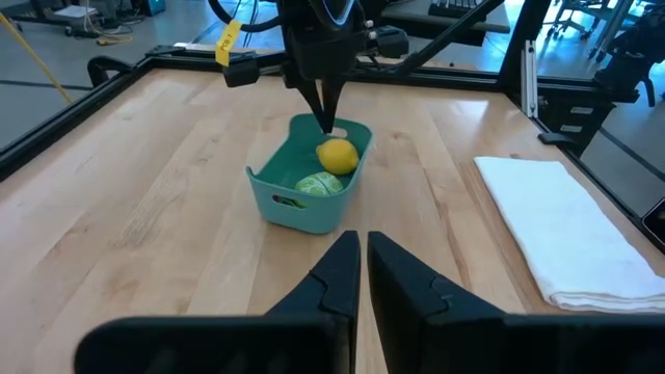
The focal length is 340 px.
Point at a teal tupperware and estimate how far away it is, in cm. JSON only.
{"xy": [301, 211], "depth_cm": 31.1}
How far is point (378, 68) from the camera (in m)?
0.672
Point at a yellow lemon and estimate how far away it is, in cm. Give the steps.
Pixel: (336, 152)
Edge pixels: (330, 139), (346, 173)
Apparent size = √((346 − 330)² + (173 − 139)²) = 38 px
Physical size ≈ 4.4 cm
Depth = focal length × physical size ÷ apparent size = 340 × 4.4 ÷ 38 = 39.4 cm
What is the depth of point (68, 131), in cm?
44.9
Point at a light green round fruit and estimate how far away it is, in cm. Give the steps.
Pixel: (322, 185)
Edge pixels: (297, 183), (341, 183)
Apparent size = 341 − 297 = 44 px
Physical size ≈ 4.4 cm
Depth = focal length × physical size ÷ apparent size = 340 × 4.4 ÷ 44 = 34.0 cm
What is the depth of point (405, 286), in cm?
6.9
